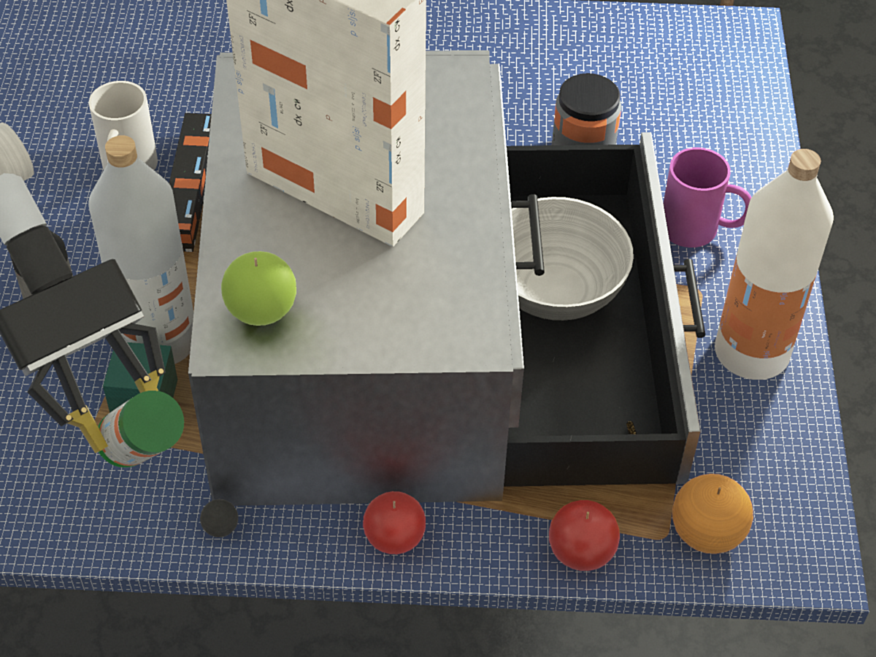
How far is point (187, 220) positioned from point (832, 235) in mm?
1618

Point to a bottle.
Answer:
(774, 271)

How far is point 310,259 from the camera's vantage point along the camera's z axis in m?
1.574

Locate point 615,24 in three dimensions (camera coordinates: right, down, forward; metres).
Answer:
(0.248, -0.424, 2.161)

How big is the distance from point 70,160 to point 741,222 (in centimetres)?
84.8

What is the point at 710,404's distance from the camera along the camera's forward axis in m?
1.752

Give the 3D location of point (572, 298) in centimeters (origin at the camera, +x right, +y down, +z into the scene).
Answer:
(15.9, -3.5, 182.8)

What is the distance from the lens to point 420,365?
1491 millimetres

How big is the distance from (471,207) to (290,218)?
189mm

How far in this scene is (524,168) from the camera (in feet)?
6.228

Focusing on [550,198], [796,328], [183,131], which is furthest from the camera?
[183,131]

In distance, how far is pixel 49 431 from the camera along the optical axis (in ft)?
5.632

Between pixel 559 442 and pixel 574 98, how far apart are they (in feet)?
1.626

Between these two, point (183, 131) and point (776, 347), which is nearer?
point (776, 347)

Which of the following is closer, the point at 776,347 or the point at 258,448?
the point at 258,448

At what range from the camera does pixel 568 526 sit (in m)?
1.576

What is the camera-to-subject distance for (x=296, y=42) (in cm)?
145.0

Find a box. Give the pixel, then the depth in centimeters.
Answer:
[190, 175], 191.1 centimeters

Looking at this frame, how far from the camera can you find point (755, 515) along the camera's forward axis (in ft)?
5.450
